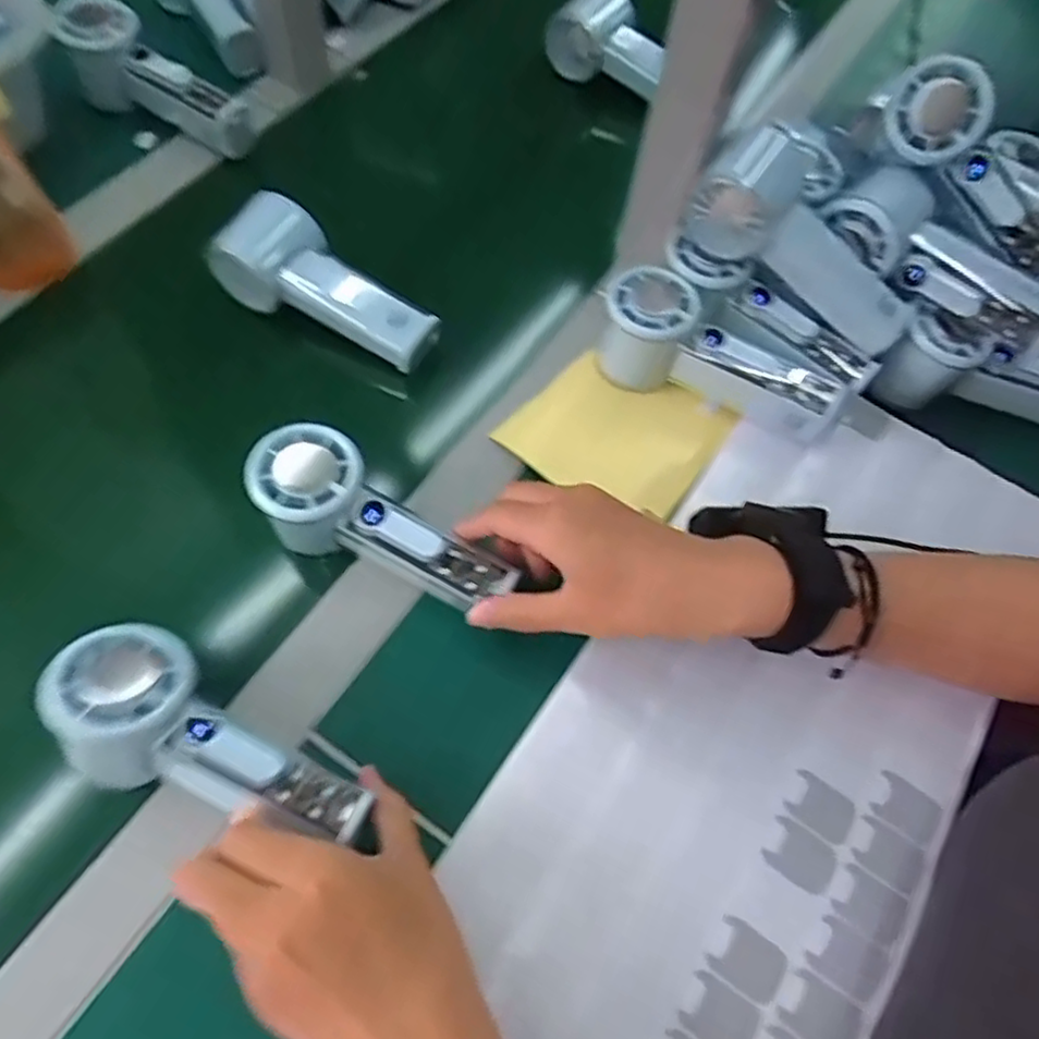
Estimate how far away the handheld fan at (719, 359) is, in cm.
46.6
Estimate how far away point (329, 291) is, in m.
0.47
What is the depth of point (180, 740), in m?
0.31
